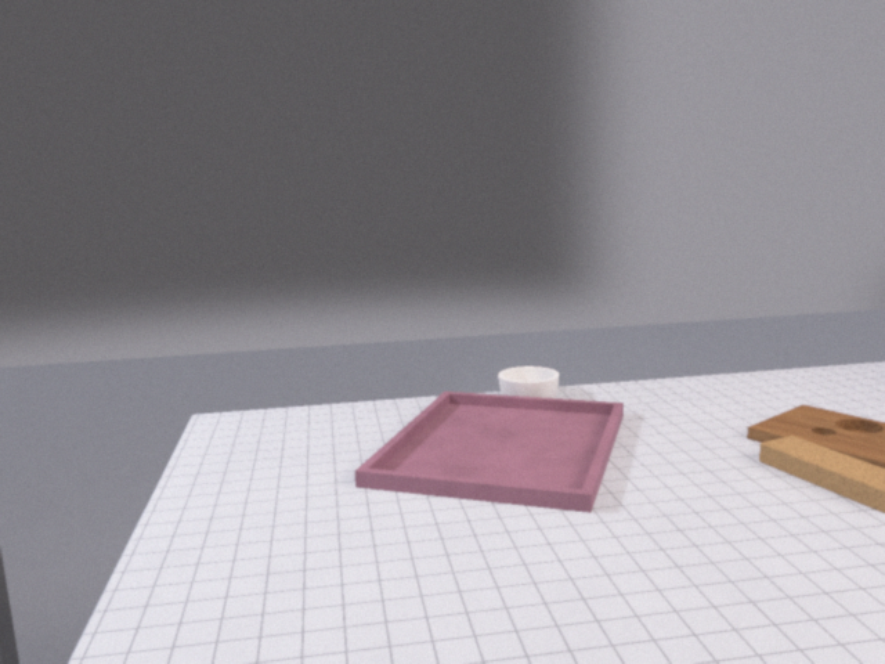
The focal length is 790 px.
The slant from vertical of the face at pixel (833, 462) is 89 deg.
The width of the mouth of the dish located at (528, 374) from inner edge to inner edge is 55 millimetres.
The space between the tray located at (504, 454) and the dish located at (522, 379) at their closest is 5 millimetres.
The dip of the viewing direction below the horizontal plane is 12 deg.
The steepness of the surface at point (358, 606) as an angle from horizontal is 0 deg.
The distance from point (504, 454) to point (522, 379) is 198 millimetres.
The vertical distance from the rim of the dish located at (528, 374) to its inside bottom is 21 millimetres.
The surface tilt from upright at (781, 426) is 90 deg.
